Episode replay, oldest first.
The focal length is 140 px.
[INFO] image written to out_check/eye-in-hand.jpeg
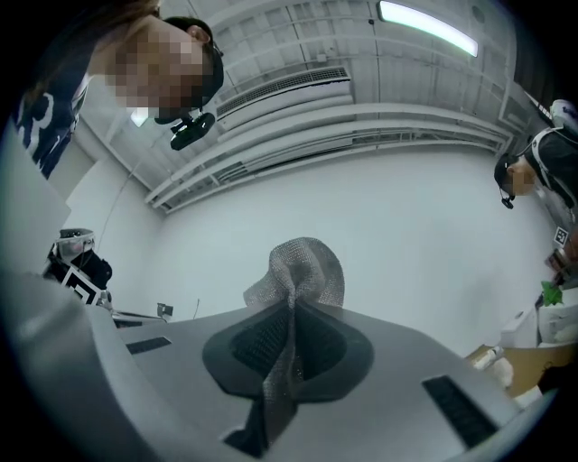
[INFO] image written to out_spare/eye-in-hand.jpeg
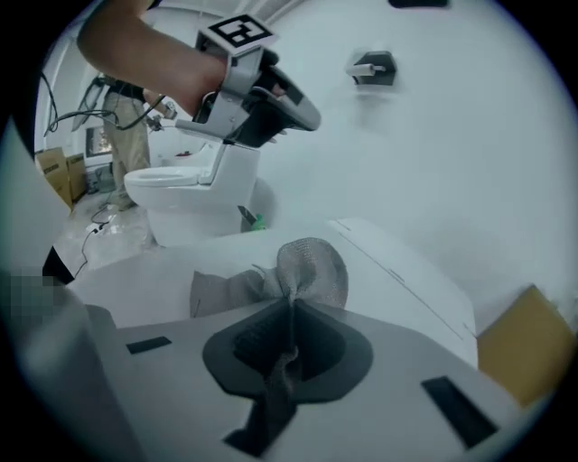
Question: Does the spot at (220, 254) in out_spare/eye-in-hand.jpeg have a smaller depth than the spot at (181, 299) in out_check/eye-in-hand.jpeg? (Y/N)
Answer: Y.

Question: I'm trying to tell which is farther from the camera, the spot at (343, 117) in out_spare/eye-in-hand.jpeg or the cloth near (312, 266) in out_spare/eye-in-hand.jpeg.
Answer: The spot at (343, 117) in out_spare/eye-in-hand.jpeg.

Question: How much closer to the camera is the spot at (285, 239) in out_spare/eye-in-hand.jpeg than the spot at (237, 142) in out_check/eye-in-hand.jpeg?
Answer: 97.4 centimetres.

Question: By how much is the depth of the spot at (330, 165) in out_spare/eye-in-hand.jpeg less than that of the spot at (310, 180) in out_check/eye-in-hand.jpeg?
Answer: 76.4 centimetres.

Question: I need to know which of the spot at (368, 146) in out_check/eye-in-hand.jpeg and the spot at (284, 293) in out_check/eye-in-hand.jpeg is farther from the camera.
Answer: The spot at (368, 146) in out_check/eye-in-hand.jpeg.

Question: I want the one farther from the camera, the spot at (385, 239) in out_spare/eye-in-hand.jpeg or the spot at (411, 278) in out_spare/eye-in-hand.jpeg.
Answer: The spot at (385, 239) in out_spare/eye-in-hand.jpeg.

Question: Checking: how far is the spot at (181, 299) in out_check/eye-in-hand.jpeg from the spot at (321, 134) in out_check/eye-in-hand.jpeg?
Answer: 214.7 centimetres.

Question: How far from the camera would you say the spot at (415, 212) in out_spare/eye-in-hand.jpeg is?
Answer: 34.6 centimetres.

